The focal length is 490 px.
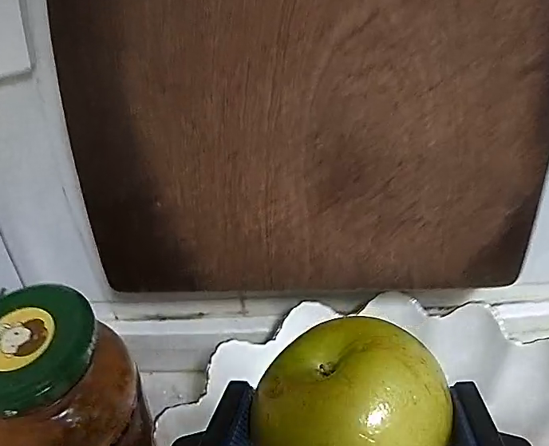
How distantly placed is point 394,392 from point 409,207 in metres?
0.184

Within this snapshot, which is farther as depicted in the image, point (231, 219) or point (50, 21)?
point (231, 219)

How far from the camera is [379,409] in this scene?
0.091 metres

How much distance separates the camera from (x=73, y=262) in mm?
337

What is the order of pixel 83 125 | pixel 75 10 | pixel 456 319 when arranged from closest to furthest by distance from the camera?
pixel 75 10, pixel 83 125, pixel 456 319

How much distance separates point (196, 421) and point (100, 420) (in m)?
0.068

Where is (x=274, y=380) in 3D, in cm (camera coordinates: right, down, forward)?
(-0.1, 3.5, 10.5)

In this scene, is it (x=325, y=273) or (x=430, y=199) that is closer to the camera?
(x=430, y=199)

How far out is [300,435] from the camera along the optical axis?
0.299ft

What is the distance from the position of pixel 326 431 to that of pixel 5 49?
0.272m

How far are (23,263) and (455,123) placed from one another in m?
0.312

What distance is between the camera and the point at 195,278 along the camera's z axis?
29.9cm

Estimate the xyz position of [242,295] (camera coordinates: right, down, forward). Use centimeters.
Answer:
(-2.3, 5.2, 34.9)

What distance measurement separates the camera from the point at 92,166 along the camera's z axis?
0.854ft

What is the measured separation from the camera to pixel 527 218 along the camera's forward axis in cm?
26.0

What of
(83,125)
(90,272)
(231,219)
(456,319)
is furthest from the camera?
(90,272)

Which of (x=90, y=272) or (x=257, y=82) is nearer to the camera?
(x=257, y=82)

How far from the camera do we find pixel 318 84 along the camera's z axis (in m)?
0.231

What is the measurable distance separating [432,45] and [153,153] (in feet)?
0.496

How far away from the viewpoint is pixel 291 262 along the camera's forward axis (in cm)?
28.9

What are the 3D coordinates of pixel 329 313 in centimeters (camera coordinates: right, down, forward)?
(3.6, 6.0, 32.3)

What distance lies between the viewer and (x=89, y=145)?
0.254 meters

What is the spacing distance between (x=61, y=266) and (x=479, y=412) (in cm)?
31.9
